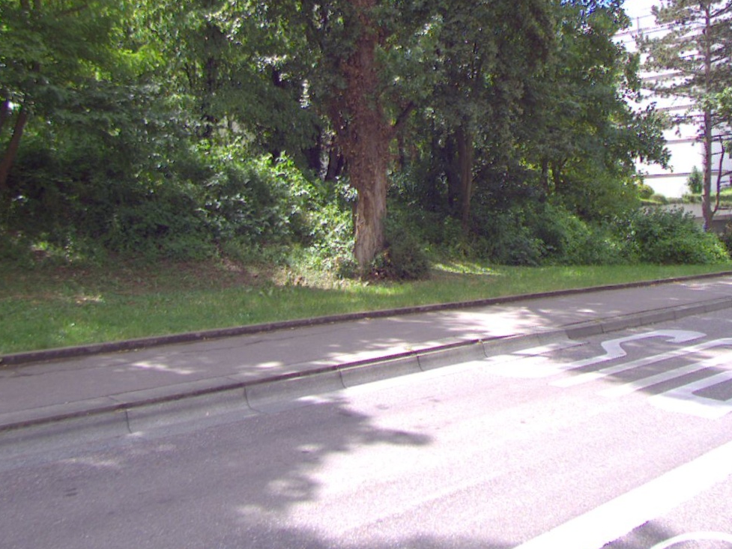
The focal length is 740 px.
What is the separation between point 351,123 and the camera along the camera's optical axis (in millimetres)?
13208

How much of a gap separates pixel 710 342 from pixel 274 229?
845cm

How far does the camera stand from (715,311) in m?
11.3

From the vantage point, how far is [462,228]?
19.6m

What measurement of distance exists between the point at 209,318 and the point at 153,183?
6.80 metres

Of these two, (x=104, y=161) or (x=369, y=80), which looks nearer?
(x=369, y=80)

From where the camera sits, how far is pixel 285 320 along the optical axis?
858 centimetres

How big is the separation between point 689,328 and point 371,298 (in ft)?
13.3

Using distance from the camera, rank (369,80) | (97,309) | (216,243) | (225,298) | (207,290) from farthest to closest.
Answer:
(216,243) → (369,80) → (207,290) → (225,298) → (97,309)

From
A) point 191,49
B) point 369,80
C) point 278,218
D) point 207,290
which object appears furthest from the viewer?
point 191,49

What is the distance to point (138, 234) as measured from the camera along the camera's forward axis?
43.2 ft

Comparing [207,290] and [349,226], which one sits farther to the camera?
[349,226]

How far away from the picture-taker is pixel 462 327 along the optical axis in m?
8.50

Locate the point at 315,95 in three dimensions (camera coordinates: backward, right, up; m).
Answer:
(-13.17, -0.91, 3.10)

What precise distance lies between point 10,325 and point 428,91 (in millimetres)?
9166

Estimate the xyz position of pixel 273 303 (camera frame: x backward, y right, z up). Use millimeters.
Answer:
(-9706, -1217, -366)

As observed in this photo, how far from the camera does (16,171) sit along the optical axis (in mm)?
14026

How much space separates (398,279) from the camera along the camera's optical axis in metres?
13.3

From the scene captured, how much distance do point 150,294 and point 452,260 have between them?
8843 mm

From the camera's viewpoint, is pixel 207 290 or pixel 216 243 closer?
pixel 207 290

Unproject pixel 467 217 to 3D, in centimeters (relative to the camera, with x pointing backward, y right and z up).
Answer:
(-1979, 266, 146)

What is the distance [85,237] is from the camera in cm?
1281

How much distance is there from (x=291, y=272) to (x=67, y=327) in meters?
5.94
